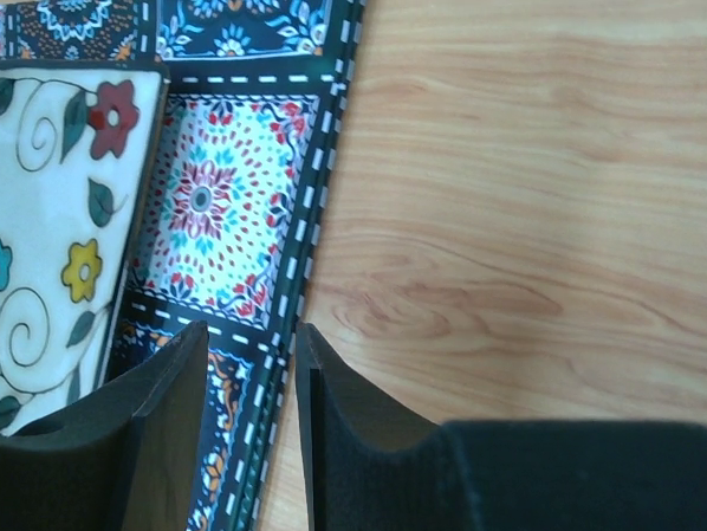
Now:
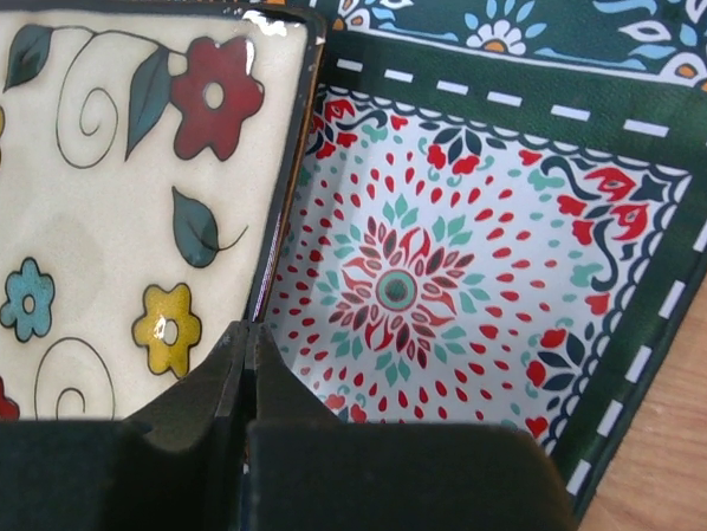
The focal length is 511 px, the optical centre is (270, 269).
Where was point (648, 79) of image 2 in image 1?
[293, 54]
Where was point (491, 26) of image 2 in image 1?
[226, 43]
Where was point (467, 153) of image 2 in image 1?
[226, 113]
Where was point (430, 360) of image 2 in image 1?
[222, 233]
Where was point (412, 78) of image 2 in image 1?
[196, 79]
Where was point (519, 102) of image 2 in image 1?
[245, 79]
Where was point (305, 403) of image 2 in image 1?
on the gripper
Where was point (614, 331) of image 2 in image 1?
[298, 184]
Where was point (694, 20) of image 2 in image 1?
[304, 23]
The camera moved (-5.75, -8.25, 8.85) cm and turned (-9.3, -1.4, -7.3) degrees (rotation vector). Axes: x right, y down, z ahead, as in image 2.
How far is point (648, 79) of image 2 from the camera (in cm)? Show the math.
In image 1: (293, 54)
Lens distortion: small
Without the rotation = (293, 54) rotated by (9.3, 1.4, 7.3) degrees = (343, -46)
Disparity in x = 343 - 648 = -305 px
Pixels from centre = 343 - 270 = 73 px
Depth = (focal length × move right - pixels from centre × move ahead) / disparity = (511 × (-5.75) - 73 × 8.85) / (-305) = (-2938.25 - 646.05) / (-305) = -3584.3 / (-305) = 11.8 cm
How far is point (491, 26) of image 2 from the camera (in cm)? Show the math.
In image 1: (226, 43)
Lens distortion: small
Without the rotation = (226, 43) rotated by (9.3, 1.4, 7.3) degrees = (272, -68)
Disparity in x = 272 - 491 = -219 px
Pixels from centre = 272 - 270 = 2 px
Depth = (focal length × move right - pixels from centre × move ahead) / disparity = (511 × (-5.75) - 2 × 8.85) / (-219) = (-2938.25 - 17.7) / (-219) = -2955.95 / (-219) = 13.5 cm
